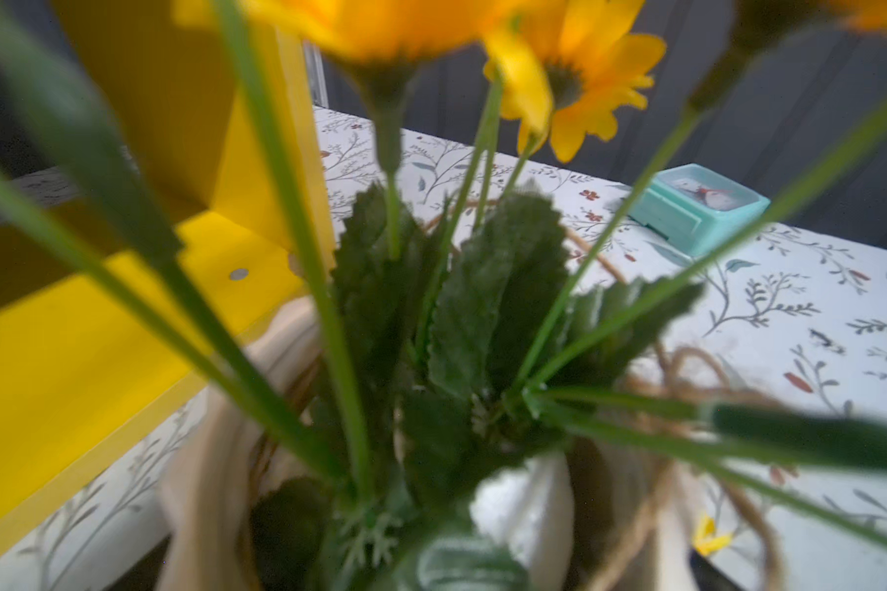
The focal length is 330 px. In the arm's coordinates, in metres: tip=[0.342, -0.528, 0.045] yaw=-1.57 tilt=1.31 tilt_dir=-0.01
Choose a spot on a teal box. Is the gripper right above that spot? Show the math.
Teal box: pixel (698, 206)
Going straight down, the gripper lands at: (419, 516)
Gap right in the image ≈ 0.183 m
Gap up in the image ≈ 0.165 m
Image right, in the arm's axes = (cos(yaw), sin(yaw)) = (cos(-1.57), sin(-1.57)) = (0.001, -1.000)
Image up, in the arm's axes = (-sin(yaw), cos(yaw)) = (1.000, 0.001)
Move = gap right × image right + gap up × image up = 0.183 × (0.001, -1.000) + 0.165 × (1.000, 0.001) = (0.165, -0.183) m
Goal = tip + move = (0.342, -0.528) + (0.165, -0.183) = (0.507, -0.711) m
Length of the move = √(0.165² + (-0.183)²) = 0.246 m
Lined up (within 0.02 m)? 0.246 ≥ 0.02, so no
